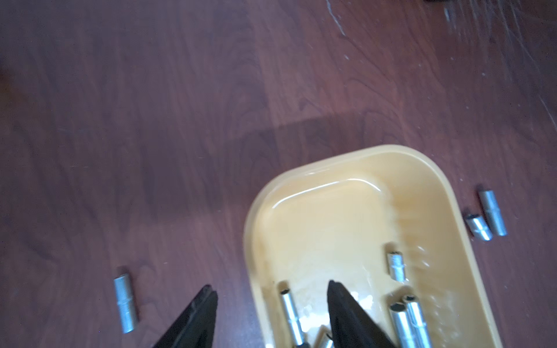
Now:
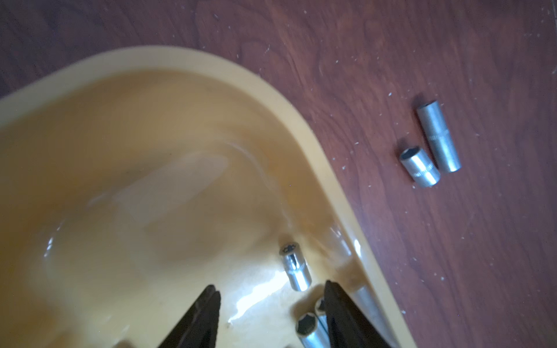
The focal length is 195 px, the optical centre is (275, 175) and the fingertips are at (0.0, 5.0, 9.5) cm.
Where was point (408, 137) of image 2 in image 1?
[470, 207]
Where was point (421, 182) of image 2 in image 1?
[478, 236]
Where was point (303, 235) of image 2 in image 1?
[407, 248]
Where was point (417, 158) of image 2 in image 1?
[477, 220]
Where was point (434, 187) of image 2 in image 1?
[486, 243]
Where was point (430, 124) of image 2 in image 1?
[487, 202]
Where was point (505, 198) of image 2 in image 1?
[536, 267]
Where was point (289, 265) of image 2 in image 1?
[394, 261]
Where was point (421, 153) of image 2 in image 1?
[480, 218]
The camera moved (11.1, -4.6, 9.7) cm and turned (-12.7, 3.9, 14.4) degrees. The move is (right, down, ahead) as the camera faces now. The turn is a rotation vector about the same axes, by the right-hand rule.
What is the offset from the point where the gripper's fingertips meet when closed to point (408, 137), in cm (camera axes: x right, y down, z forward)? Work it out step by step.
In image 1: (470, 207)
Lens distortion: small
Corrected for the turn = (470, 207) rotated by (12.7, -3.9, -14.4) degrees = (444, 118)
Parallax in x = 444 − 408 = 36 px
Pixels from centre = 444 − 275 = 169 px
Depth = (focal length × move right − pixels from centre × move ahead) / parallax = (195 × 11.1 − 169 × 9.7) / 36 = (2164.5 − 1639.3) / 36 = 525.2 / 36 = 14.6 cm
Right of the camera ≈ 9.9 cm
Down from the camera ≈ -2.6 cm
From the fingertips = (right, down, depth) − fingertips = (9.9, -2.6, 14.6) − (0.0, 5.0, 9.5) = (9.9, -7.6, 5.1) cm
Would the fingertips close on that exact spot? no
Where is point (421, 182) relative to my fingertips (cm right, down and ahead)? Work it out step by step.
In image 1: (478, 236)
Lens distortion: small, but non-square pixels can throw off triangulation
Depth ≈ 13.3 cm
Right of the camera = (x − centre x) × depth / focal length = (421 − 275) × 13.3 / 195 = 10.0 cm
Down from the camera = (y − centre y) × depth / focal length = (182 − 175) × 13.3 / 195 = 0.5 cm
From the fingertips = (right, down, depth) − fingertips = (10.0, 0.5, 13.3) − (0.0, 5.0, 9.5) = (10.0, -4.5, 3.8) cm
Would the fingertips close on that exact spot? no
